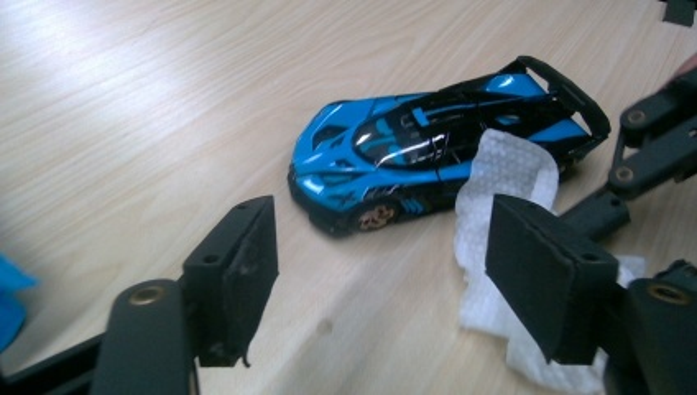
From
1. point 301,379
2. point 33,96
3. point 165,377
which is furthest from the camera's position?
point 33,96

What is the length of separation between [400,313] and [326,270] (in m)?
0.04

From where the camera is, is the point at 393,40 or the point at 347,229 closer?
the point at 347,229

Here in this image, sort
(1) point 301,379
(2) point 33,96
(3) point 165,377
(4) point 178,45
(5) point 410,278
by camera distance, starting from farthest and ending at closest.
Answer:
(4) point 178,45
(2) point 33,96
(5) point 410,278
(1) point 301,379
(3) point 165,377

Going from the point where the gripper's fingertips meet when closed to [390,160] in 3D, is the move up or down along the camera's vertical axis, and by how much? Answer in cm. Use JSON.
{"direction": "up", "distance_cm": 2.4}

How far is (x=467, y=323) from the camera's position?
0.463 feet

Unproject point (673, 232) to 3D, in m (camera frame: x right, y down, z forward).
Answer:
(0.154, 0.017, 0.168)

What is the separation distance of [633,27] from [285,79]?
0.28m

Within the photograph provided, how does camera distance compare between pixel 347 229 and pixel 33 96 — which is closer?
pixel 347 229

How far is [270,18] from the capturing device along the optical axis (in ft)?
0.93

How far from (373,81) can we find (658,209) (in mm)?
171

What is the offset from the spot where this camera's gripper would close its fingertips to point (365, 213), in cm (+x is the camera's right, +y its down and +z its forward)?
(-0.2, -0.1, 4.1)

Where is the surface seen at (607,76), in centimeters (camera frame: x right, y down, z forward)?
(17.8, -8.3, 24.4)

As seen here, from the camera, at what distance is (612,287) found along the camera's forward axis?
0.211ft

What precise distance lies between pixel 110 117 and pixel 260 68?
0.317 feet

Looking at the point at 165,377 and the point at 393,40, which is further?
the point at 393,40

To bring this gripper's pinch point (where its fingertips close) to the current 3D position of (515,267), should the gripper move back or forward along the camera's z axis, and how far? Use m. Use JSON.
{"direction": "back", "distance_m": 0.028}

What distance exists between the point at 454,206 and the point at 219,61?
0.19 meters

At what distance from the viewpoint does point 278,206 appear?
17.4cm

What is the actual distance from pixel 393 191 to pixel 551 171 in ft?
0.21

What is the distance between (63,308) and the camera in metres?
0.14

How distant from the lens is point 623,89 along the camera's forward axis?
235 mm

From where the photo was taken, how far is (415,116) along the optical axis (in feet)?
0.54

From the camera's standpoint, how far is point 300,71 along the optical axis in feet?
0.79

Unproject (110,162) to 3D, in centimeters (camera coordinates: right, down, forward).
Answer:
(-12.8, -1.9, 19.0)

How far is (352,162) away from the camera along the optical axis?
0.535 feet

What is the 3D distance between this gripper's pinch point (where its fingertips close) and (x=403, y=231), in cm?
5.6
